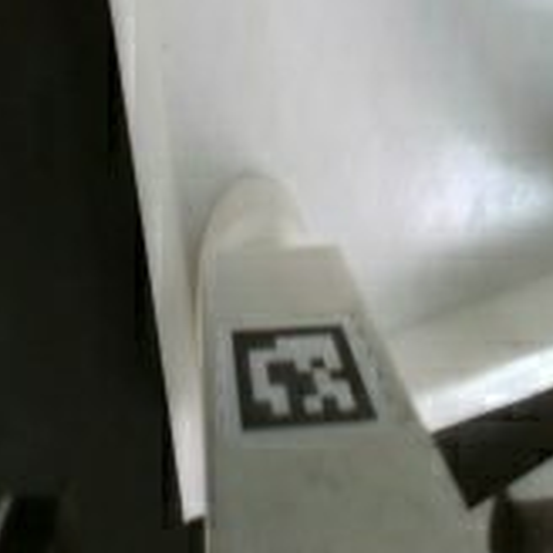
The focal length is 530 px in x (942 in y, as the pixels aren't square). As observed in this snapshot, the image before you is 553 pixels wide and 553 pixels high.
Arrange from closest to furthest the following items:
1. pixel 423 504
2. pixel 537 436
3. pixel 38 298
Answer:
pixel 423 504
pixel 38 298
pixel 537 436

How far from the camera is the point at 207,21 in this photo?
14.5cm

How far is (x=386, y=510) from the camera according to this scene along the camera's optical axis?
6.4 cm

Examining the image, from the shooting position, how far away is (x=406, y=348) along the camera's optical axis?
0.520ft

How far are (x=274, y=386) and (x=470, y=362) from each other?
3.34 inches

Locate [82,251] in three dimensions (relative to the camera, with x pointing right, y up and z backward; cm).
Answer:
(-5.7, 0.4, -15.3)

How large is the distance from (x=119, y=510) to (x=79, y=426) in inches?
0.80

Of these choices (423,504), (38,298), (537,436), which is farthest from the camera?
(537,436)

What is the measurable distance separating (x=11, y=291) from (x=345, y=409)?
0.376 ft

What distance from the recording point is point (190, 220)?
0.152 metres

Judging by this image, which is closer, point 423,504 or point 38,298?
point 423,504

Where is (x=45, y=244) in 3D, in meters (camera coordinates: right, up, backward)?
(-0.067, 0.005, -0.151)

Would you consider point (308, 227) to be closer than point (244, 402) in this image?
No

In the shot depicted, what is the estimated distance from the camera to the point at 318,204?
0.515 feet

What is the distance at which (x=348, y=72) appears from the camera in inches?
5.99

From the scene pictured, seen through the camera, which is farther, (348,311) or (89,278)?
(89,278)

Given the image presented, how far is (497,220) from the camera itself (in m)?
0.165

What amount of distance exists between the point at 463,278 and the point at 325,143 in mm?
50

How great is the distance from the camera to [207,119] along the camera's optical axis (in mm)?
149

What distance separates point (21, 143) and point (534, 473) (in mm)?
170

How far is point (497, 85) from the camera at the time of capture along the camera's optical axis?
158mm

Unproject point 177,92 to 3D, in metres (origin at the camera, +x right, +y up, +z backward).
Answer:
(-0.028, 0.029, -0.147)
